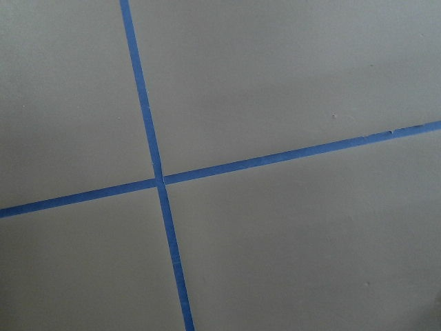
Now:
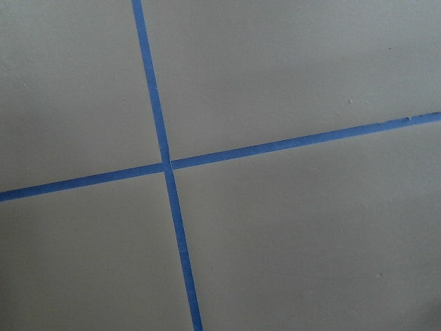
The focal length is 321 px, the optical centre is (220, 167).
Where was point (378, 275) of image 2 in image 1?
[366, 284]
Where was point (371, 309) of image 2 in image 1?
[360, 317]
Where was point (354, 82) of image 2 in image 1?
[338, 98]
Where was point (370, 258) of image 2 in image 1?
[357, 268]
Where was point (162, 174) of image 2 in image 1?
[155, 189]
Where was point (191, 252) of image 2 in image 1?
[184, 264]
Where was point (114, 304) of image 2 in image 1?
[110, 316]
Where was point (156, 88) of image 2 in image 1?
[148, 107]
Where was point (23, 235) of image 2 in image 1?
[22, 250]
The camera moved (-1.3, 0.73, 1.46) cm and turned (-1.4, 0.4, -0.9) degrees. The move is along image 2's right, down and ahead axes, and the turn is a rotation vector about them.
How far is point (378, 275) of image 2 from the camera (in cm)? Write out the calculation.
Match in image 1: (366, 284)
Lens distortion: small
Without the rotation = (366, 284) rotated by (1.4, -0.4, 0.9) degrees = (360, 277)
Parallax in x = 360 - 378 = -18 px
Pixels from centre = 360 - 220 = 140 px
Depth = (focal length × move right - pixels from centre × move ahead) / parallax = (321 × (-1.3) - 140 × 1.46) / (-18) = (-417.3 - 204.4) / (-18) = -621.7 / (-18) = 34.5 cm
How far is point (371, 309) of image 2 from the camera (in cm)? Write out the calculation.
Match in image 1: (360, 317)
Lens distortion: small
Without the rotation = (360, 317) rotated by (1.4, -0.4, 0.9) degrees = (354, 309)
Parallax in x = 354 - 371 = -17 px
Pixels from centre = 354 - 220 = 134 px
Depth = (focal length × move right - pixels from centre × move ahead) / parallax = (321 × (-1.3) - 134 × 1.46) / (-17) = (-417.3 - 195.64) / (-17) = -612.94 / (-17) = 36.1 cm
